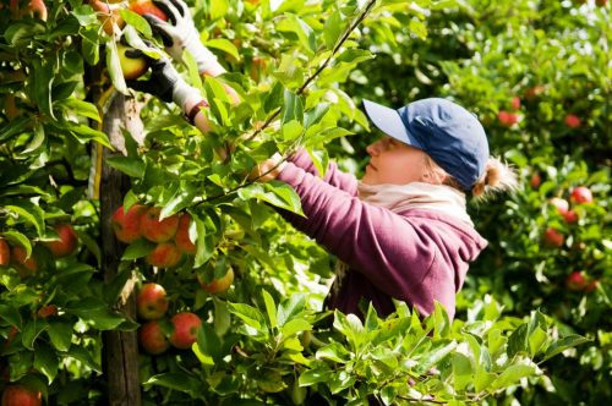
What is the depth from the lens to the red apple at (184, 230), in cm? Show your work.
Edges: (183, 213), (189, 253)
Real size across the line of sight ≈ 7.3 cm
Apparent size = √((189 − 183)² + (253 − 213)²) = 40 px
Focal length ≈ 910 px
Depth = focal length × real size / apparent size = 910 × 7.3 / 40 = 166.1 cm
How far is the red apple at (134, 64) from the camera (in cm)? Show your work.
Edges: (127, 46), (127, 79)
Real size across the line of sight ≈ 6.1 cm
Apparent size = 79 − 46 = 33 px
Depth = focal length × real size / apparent size = 910 × 6.1 / 33 = 168.2 cm
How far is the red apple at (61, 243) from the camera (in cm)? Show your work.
Edges: (62, 223), (62, 256)
Real size across the line of sight ≈ 6.5 cm
Apparent size = 256 − 223 = 33 px
Depth = focal length × real size / apparent size = 910 × 6.5 / 33 = 179.2 cm
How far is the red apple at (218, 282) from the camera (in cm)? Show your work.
Edges: (201, 287), (233, 269)
Real size across the line of sight ≈ 7.4 cm
Apparent size = √((233 − 201)² + (287 − 269)²) = 37 px
Depth = focal length × real size / apparent size = 910 × 7.4 / 37 = 182.0 cm
